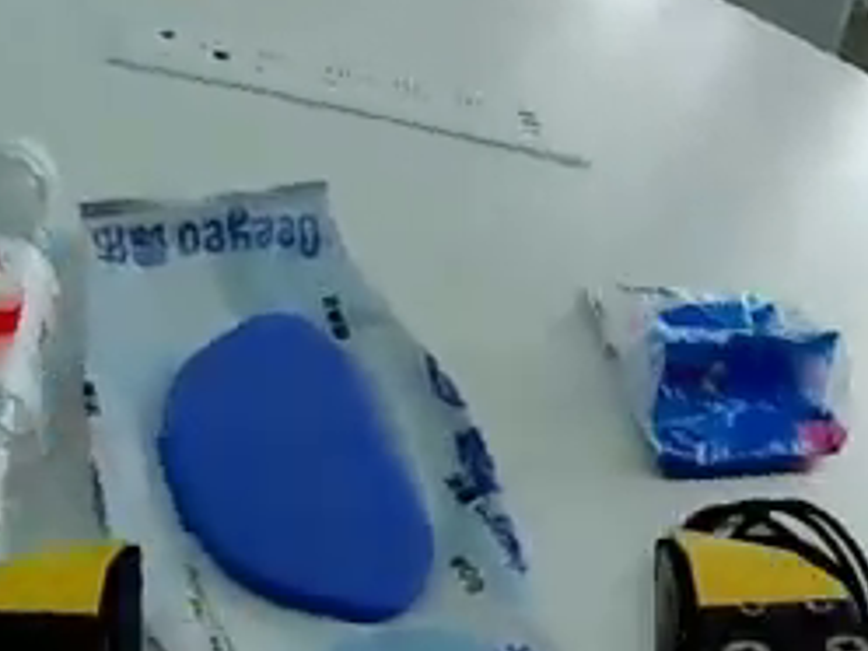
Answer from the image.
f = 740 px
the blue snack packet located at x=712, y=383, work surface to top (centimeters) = 3.5
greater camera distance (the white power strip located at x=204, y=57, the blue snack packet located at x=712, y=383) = white power strip
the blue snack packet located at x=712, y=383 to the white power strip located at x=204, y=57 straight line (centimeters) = 30.9
